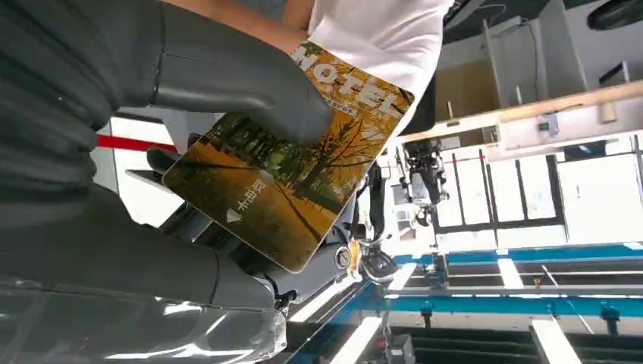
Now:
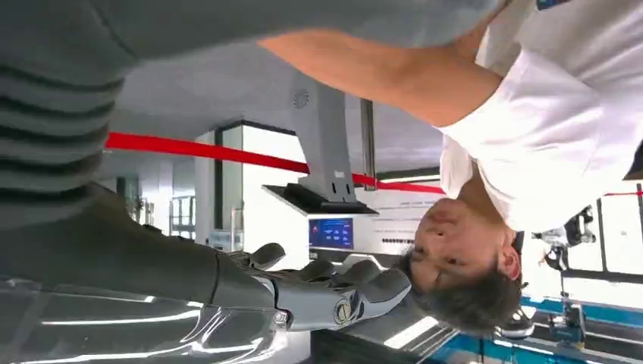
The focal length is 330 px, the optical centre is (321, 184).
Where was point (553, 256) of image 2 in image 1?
[421, 215]
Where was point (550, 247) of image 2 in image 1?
[418, 208]
